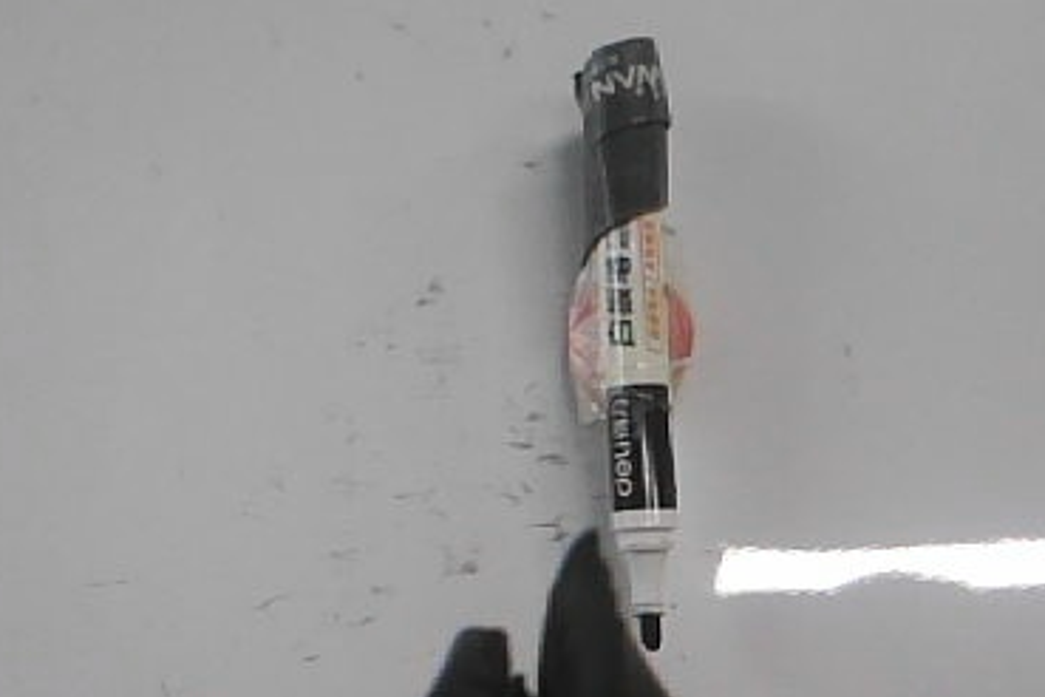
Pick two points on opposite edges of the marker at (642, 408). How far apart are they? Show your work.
Real span ≈ 13.8 cm
Edges: (611, 46), (662, 635)
Apparent span = √((662 − 611)² + (635 − 46)²) = 591 px
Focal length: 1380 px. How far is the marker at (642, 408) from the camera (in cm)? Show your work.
Distance from the camera = focal length × real span ÷ apparent span = 1380 × 13.8 ÷ 591 = 32.2 cm
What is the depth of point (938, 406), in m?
0.332
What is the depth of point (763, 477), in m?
0.331
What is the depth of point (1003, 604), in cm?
32.4
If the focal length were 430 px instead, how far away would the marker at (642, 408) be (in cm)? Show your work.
Distance from the camera = focal length × real span ÷ apparent span = 430 × 13.8 ÷ 591 = 10.0 cm
